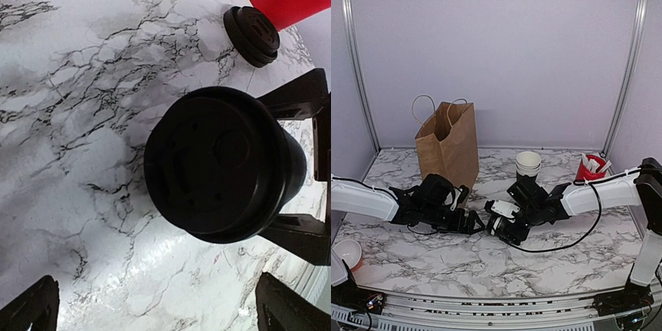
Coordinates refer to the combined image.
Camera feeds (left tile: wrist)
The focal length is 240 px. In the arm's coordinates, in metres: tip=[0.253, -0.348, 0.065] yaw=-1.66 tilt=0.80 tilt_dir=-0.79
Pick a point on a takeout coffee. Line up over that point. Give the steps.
Takeout coffee: pixel (223, 173)
Spot straight below the gripper: (108, 263)
Offset right in the image ≈ 0.032 m
Offset up in the image ≈ 0.051 m
Image right, in the arm's axes = (cos(yaw), sin(yaw)) = (cos(-1.66), sin(-1.66)) = (-0.089, -0.996)
Image up, in the arm's axes = (-sin(yaw), cos(yaw)) = (0.996, -0.089)
Move = offset right × image right + offset up × image up = 0.032 × (-0.089, -0.996) + 0.051 × (0.996, -0.089) = (0.048, -0.036) m
New position = tip + move = (0.253, -0.348) + (0.048, -0.036) = (0.301, -0.384) m
Length of the move = √(0.048² + (-0.036)²) = 0.060 m
Lined up already (within 0.02 m)? 0.060 ≥ 0.02, so no
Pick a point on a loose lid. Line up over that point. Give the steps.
Loose lid: pixel (252, 35)
Spot straight below the gripper: (108, 263)
Offset right in the image ≈ 0.160 m
Offset up in the image ≈ 0.225 m
Image right, in the arm's axes = (cos(yaw), sin(yaw)) = (cos(-1.66), sin(-1.66)) = (-0.089, -0.996)
Image up, in the arm's axes = (-sin(yaw), cos(yaw)) = (0.996, -0.089)
Move = offset right × image right + offset up × image up = 0.160 × (-0.089, -0.996) + 0.225 × (0.996, -0.089) = (0.210, -0.179) m
New position = tip + move = (0.253, -0.348) + (0.210, -0.179) = (0.463, -0.527) m
Length of the move = √(0.210² + (-0.179)²) = 0.276 m
Lined up already (within 0.02 m)? 0.276 ≥ 0.02, so no
